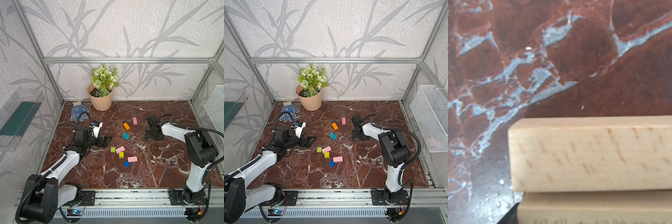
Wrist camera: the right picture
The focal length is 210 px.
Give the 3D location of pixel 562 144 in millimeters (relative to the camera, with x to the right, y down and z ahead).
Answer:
(2, 11, 81)

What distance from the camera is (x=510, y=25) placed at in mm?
92

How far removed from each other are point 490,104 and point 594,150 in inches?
2.01

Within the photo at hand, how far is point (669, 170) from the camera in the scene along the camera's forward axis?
0.074 meters

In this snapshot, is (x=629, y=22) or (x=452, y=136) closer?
(x=629, y=22)

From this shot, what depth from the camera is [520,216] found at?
0.087 metres

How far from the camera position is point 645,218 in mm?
75

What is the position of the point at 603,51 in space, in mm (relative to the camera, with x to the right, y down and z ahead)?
(19, -24, 86)

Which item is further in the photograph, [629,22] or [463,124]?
[463,124]

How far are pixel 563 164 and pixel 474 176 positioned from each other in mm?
49

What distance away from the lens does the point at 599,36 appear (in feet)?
0.278

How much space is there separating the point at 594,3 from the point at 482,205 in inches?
3.97

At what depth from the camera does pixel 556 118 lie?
0.302 ft

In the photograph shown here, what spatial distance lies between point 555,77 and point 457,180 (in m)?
0.065

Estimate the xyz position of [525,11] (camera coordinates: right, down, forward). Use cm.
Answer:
(-1.3, -3.9, 8.9)

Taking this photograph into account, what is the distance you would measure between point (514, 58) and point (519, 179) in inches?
1.83

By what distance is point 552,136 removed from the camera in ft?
0.269

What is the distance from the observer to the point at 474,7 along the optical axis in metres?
0.093

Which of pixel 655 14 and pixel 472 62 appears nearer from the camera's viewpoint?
pixel 655 14

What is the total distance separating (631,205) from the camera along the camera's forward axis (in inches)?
3.04

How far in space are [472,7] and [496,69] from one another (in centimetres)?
2.5
